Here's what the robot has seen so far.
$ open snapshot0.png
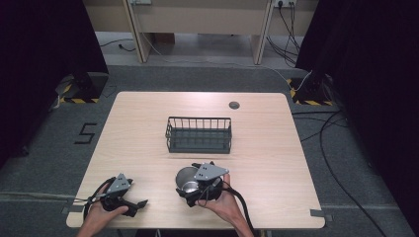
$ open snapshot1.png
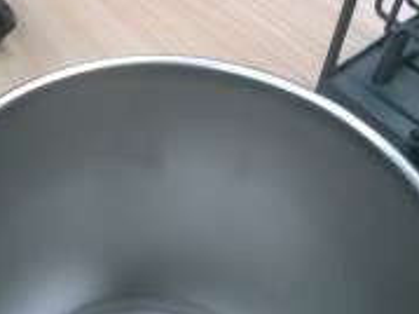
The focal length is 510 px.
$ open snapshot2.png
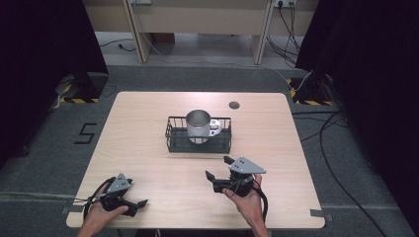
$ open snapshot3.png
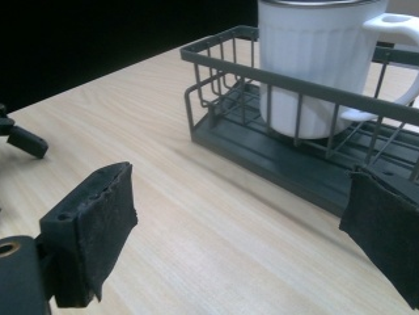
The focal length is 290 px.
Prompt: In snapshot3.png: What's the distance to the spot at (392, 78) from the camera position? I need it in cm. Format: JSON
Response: {"answer_cm": 40.7}

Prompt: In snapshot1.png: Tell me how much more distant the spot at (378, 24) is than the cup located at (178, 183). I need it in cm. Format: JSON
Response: {"answer_cm": 22.7}

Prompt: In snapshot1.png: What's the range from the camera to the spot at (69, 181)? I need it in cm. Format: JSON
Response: {"answer_cm": 9.0}

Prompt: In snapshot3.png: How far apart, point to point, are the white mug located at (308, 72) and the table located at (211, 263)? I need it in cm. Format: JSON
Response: {"answer_cm": 14.9}

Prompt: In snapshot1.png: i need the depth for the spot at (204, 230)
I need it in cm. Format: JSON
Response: {"answer_cm": 10.1}

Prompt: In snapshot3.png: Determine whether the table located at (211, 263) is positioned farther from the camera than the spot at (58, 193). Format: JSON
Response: {"answer": false}

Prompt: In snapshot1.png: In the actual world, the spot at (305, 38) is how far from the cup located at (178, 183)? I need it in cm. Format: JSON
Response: {"answer_cm": 22.9}

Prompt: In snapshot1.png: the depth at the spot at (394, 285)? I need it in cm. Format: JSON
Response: {"answer_cm": 8.5}

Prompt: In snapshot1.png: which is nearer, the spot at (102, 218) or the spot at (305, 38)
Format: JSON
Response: {"answer": "spot at (102, 218)"}

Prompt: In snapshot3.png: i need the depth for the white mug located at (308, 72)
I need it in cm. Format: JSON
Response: {"answer_cm": 19.0}

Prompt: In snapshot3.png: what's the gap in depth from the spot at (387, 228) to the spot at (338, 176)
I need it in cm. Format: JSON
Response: {"answer_cm": 15.7}

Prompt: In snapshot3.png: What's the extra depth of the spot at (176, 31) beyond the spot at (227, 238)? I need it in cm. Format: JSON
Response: {"answer_cm": 90.8}

